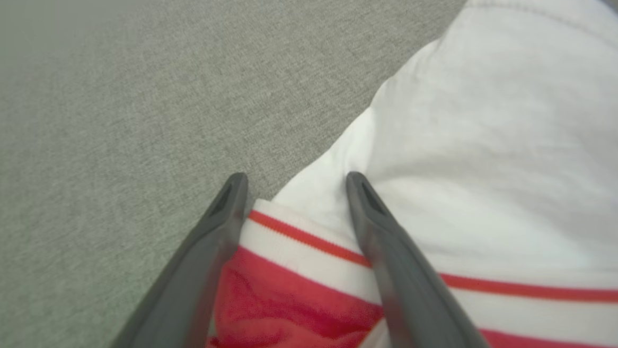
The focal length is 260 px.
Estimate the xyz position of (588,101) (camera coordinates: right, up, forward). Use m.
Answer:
(0.119, 0.031, 0.105)

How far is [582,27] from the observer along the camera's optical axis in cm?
12.2

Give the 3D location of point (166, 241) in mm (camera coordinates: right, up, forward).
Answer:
(-54, -26, 98)

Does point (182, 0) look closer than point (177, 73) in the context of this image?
No

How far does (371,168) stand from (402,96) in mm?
37

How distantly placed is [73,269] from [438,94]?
0.17 metres

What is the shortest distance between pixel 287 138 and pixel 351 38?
2.52 inches

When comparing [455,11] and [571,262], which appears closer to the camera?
[571,262]

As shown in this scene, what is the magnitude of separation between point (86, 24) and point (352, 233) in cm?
22.3

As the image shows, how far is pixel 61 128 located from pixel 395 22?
18.0cm

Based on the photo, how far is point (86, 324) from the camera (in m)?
0.09

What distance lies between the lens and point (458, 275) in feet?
0.29

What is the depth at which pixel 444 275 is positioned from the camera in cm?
8.8

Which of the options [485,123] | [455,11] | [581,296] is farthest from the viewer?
[455,11]

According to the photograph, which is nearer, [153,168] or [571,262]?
[571,262]

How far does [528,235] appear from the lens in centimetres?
9.1

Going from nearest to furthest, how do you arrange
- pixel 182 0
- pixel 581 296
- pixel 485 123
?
1. pixel 581 296
2. pixel 485 123
3. pixel 182 0

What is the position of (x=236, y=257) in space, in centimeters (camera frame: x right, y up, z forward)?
(-2.6, -3.0, 9.4)

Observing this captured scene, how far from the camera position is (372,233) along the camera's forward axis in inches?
3.14

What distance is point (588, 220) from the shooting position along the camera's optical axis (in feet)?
0.29

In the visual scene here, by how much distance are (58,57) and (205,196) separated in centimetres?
15.6

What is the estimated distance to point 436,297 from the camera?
6.1cm

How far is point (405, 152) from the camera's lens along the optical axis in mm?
104
